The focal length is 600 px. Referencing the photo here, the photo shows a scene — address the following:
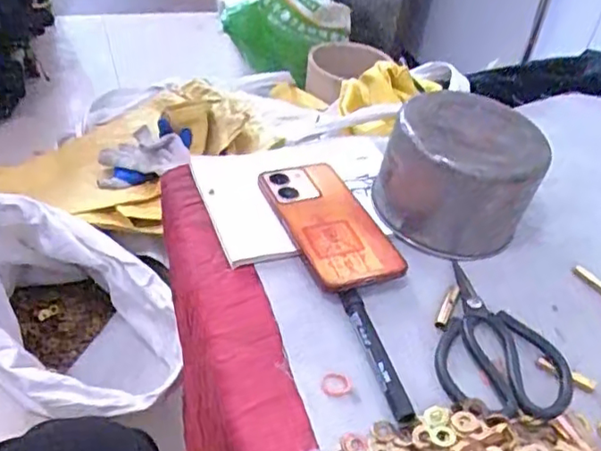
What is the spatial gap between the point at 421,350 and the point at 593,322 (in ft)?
0.515

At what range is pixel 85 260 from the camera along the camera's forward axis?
71.6 centimetres

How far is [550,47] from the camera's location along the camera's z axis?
1043 millimetres

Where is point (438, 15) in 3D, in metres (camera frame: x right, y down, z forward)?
(0.378, -0.577, 1.662)

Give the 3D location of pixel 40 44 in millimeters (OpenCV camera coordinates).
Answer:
(-479, -334, 1104)

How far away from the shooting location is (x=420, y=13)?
1.625 metres

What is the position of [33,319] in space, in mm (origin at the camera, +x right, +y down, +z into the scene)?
(-410, 144, 917)

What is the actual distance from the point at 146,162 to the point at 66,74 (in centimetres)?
37.2

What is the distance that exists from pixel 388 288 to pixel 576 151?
0.319 metres

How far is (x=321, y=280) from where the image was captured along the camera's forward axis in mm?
475

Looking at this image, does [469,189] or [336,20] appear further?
[336,20]

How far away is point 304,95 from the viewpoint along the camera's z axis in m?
1.366

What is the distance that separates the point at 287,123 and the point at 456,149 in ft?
2.196

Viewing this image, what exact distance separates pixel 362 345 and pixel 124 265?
36.2 cm

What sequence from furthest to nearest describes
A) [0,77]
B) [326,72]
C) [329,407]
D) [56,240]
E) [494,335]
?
[326,72]
[0,77]
[56,240]
[494,335]
[329,407]

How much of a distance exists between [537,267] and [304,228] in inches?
8.19

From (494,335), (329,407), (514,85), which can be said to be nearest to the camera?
(329,407)

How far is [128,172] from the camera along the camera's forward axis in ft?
3.117

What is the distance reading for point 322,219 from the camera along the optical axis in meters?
0.510

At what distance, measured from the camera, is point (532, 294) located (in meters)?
0.502

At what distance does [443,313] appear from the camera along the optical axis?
1.566 ft

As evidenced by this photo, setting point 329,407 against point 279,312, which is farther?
point 279,312
